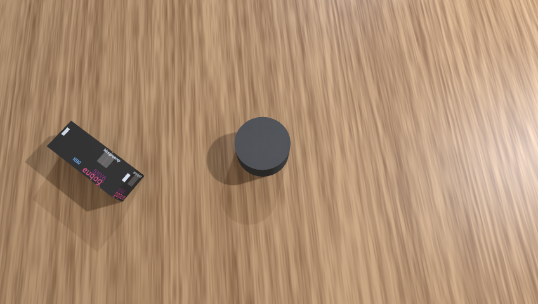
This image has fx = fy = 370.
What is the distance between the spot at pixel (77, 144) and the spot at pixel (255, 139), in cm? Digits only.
14.5
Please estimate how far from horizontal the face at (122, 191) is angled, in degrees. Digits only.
90
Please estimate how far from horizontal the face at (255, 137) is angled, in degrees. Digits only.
0
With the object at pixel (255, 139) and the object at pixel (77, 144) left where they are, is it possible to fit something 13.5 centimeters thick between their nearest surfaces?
No
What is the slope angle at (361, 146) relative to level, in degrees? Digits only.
0
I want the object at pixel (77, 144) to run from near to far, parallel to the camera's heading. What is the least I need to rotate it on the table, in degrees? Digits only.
55
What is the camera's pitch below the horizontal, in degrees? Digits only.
72
